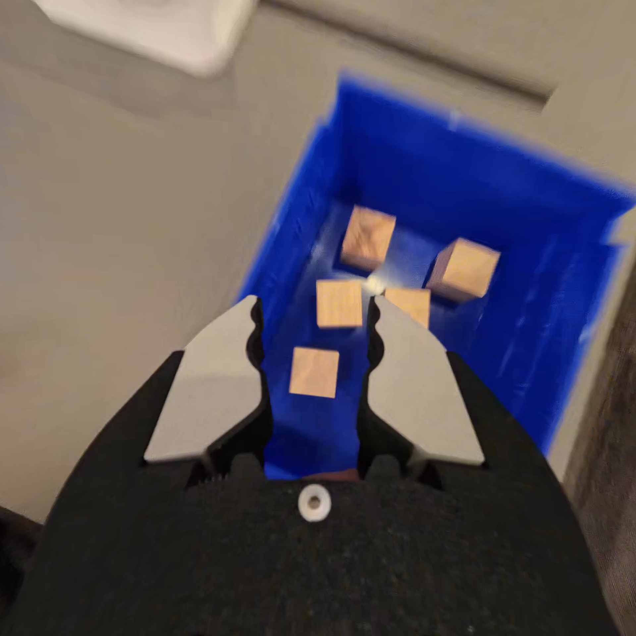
- From where this photo was taken, how far away is the surface at column 124, row 3? Measure in inches.
= 11.4
- From where this photo was taken, how far away is the surface at column 565, row 260? Measure in inches.
= 8.0
- From where this photo was taken, how far away is the surface at column 560, row 44? Measure in inches.
= 11.3
- From where this photo was taken, how far away is the surface at column 581, row 257? Measure in inches.
= 7.6
- From where this photo was taken, how far away is the surface at column 214, row 24? Measure in inches.
= 11.3
- From where this photo was taken, how far away is the surface at column 47, row 167? Measure in inches.
= 11.2
